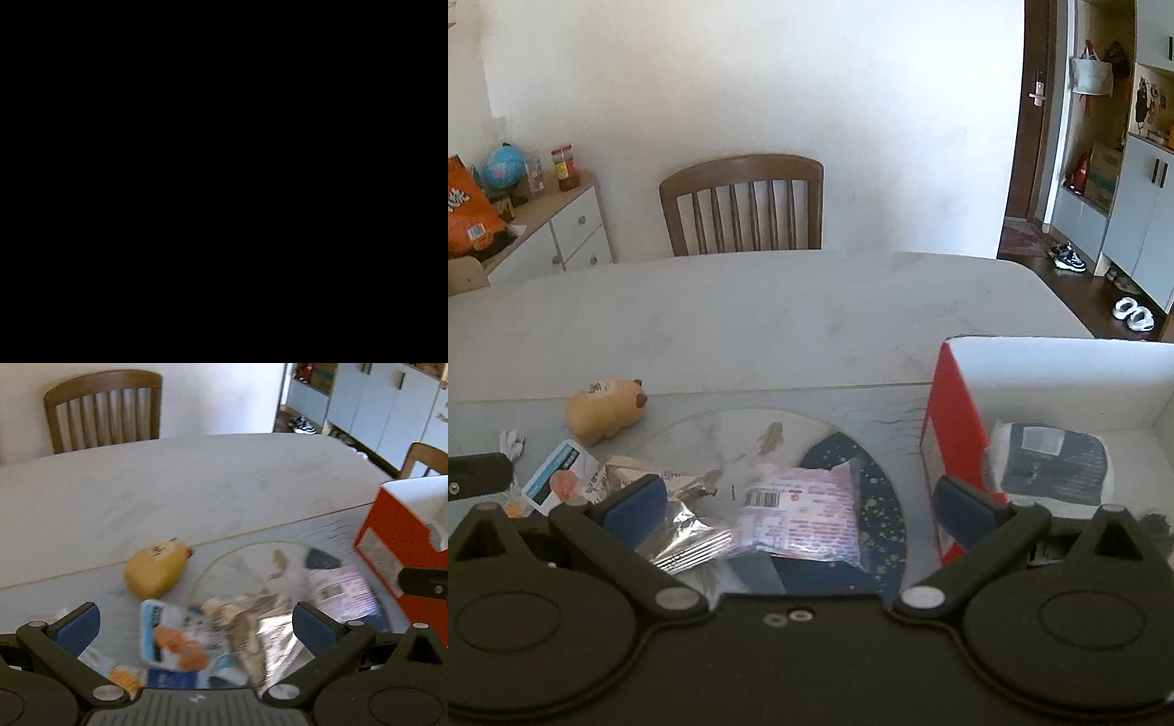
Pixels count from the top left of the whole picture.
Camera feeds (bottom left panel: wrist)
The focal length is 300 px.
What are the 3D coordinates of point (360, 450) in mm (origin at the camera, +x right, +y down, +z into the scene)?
(1234, -824, 2387)

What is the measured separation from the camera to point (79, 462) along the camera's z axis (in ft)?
1.59

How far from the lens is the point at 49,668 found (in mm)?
65

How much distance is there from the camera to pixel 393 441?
6.458 ft

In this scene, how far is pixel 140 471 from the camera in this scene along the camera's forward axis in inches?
19.11

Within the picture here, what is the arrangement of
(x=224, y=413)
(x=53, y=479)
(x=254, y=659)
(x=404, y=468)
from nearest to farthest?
(x=254, y=659)
(x=53, y=479)
(x=404, y=468)
(x=224, y=413)

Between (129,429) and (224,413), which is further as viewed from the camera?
(224,413)

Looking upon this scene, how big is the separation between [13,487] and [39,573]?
0.22 meters

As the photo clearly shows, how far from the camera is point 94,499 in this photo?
0.42 metres

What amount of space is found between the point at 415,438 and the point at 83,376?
213.0 centimetres

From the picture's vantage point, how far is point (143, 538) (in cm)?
37.6

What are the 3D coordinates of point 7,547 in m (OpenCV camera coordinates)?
(-0.288, 0.008, 0.325)

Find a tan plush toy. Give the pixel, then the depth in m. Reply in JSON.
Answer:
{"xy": [156, 568], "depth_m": 0.289}

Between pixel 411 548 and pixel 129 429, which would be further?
pixel 129 429

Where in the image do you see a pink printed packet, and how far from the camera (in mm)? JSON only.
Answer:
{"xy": [348, 591], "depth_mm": 297}

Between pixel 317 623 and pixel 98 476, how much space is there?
448 millimetres

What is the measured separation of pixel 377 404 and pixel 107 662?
2.52m

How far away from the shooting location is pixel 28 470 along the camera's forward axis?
452 mm

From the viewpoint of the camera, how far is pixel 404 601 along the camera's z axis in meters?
0.34

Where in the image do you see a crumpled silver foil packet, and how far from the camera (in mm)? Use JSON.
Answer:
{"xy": [255, 626], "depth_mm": 256}
